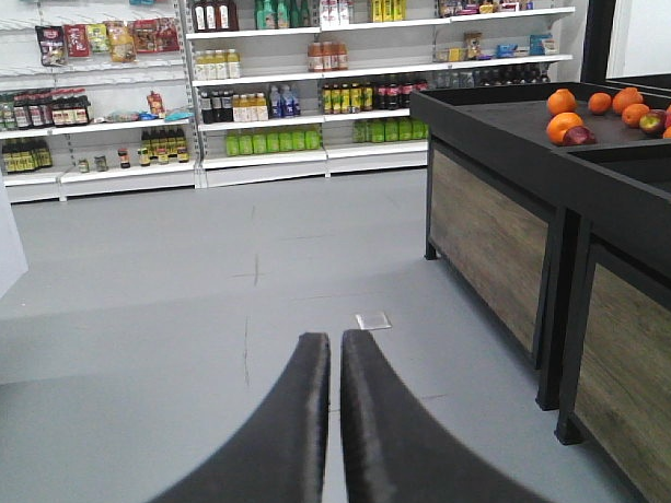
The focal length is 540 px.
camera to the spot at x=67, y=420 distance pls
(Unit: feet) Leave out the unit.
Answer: 5.3
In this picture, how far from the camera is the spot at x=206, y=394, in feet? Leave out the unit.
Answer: 5.6
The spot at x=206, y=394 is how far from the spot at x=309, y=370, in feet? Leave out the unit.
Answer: 5.6
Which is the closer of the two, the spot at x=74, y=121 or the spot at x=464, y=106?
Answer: spot at x=464, y=106
